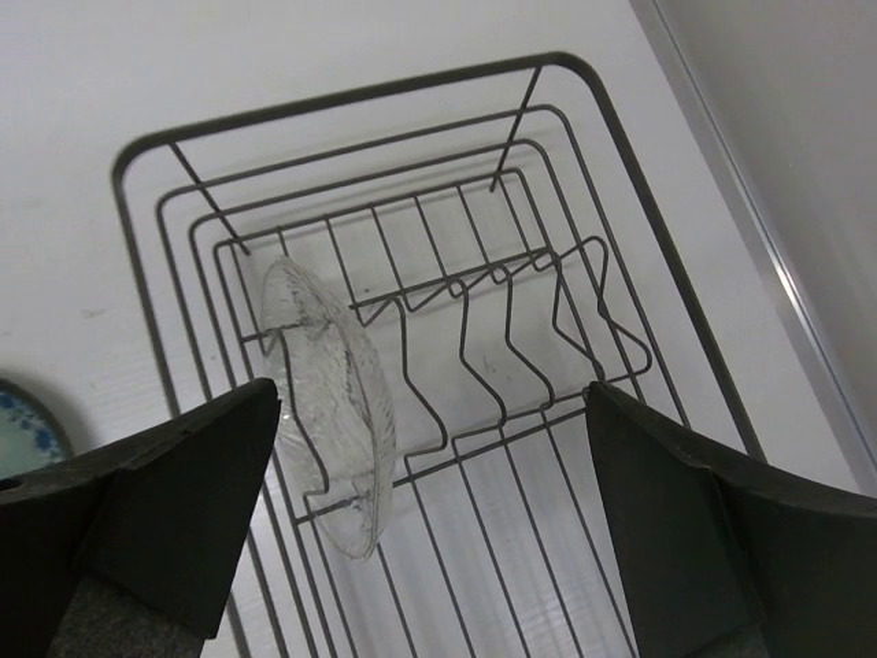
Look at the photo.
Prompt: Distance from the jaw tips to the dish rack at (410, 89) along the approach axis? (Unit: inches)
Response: 7.2

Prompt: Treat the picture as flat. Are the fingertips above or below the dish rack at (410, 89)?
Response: Below

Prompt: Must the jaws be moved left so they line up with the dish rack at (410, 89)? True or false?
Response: True

